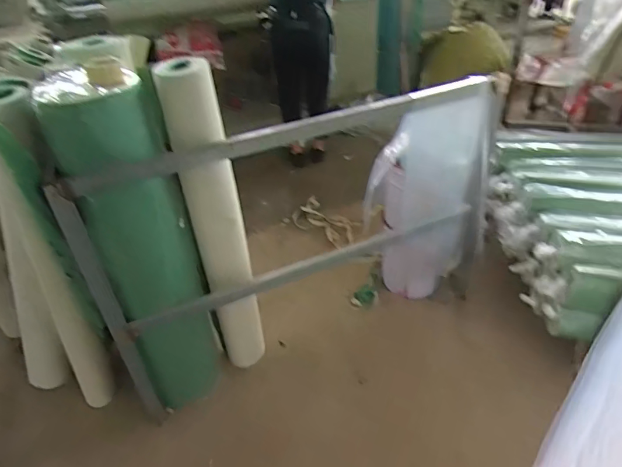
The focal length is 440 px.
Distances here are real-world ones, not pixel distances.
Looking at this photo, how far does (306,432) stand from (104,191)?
51.51 inches

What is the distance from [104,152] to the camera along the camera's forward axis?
1.100 meters

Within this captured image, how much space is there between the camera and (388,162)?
1.833 metres

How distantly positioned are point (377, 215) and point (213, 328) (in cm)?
88.4

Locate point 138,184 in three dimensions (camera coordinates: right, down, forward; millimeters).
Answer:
(-469, -134, 1209)

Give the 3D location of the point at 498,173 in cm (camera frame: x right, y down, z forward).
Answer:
(91.7, -29.5, 217.3)

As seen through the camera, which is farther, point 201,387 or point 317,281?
point 317,281

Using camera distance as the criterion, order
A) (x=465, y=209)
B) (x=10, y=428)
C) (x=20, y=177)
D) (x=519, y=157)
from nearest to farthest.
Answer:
(x=20, y=177)
(x=10, y=428)
(x=465, y=209)
(x=519, y=157)

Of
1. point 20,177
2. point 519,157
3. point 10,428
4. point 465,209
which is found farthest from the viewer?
point 519,157

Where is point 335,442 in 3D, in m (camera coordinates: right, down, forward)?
(0.105, 0.889, 1.889)

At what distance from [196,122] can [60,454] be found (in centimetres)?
121.9

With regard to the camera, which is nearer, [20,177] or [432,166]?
[20,177]

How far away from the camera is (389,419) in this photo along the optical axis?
1928 millimetres

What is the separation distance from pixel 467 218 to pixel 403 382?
77.7 centimetres

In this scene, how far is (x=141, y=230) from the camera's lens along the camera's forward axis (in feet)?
4.111

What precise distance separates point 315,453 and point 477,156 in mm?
1363

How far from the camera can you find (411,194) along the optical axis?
1.837 meters

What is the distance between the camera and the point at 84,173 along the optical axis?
109.1cm

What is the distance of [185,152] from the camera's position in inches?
51.24

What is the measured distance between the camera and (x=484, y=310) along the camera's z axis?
6.743ft

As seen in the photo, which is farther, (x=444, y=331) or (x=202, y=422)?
(x=444, y=331)

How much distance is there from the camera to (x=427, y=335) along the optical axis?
205.9 cm

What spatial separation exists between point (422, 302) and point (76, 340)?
149.5 centimetres
